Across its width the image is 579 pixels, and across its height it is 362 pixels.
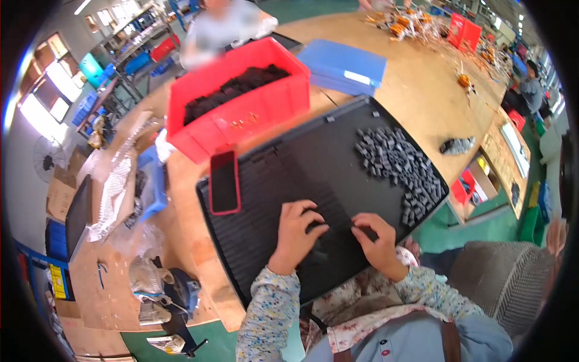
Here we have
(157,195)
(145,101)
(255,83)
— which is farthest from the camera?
(145,101)

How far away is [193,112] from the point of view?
49.5 centimetres

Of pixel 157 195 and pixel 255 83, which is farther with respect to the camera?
pixel 255 83

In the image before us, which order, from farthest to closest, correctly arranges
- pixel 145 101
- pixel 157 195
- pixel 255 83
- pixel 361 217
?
pixel 145 101
pixel 255 83
pixel 157 195
pixel 361 217

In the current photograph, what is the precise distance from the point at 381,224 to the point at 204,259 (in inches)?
16.48

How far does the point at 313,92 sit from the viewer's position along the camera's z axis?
0.567 metres

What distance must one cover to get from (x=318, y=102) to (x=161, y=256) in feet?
2.207

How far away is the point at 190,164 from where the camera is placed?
51.4 centimetres

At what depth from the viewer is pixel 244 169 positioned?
0.467 m

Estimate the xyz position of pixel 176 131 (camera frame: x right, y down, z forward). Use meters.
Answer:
(-0.290, -0.114, 0.399)

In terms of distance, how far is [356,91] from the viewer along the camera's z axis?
51.9cm

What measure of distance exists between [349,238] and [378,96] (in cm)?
48.7

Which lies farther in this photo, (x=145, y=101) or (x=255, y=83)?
(x=145, y=101)

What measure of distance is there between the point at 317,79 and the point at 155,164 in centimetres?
60.0

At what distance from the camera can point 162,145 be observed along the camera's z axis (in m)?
0.517

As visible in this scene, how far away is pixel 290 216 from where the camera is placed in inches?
14.22

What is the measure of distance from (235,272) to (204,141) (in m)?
0.341

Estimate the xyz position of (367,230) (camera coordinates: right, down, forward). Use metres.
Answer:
(0.146, 0.103, 0.324)

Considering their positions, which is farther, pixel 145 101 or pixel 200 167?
pixel 145 101

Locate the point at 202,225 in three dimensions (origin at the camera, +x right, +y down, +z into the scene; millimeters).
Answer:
(-236, 132, 446)

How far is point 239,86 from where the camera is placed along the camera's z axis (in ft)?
1.742

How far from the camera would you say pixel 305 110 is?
0.523m

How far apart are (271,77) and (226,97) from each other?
0.155 m
